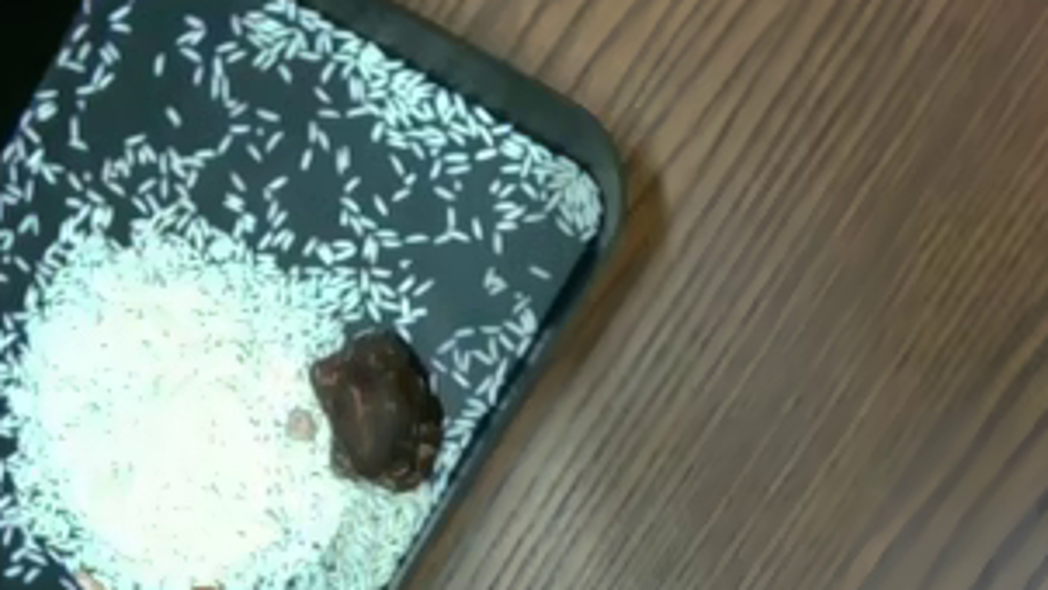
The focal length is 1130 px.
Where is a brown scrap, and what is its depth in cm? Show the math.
Pixel: (376, 407)
Edge pixels: (360, 330), (400, 491)
Apparent size = √((400 - 360)² + (491 - 330)²) = 166 px
True size ≈ 4.6 cm
Depth = focal length · true size / apparent size = 1130 · 4.6 / 166 = 31.3 cm
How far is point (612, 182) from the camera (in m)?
0.297
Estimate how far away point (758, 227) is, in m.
0.300
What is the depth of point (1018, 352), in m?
0.288
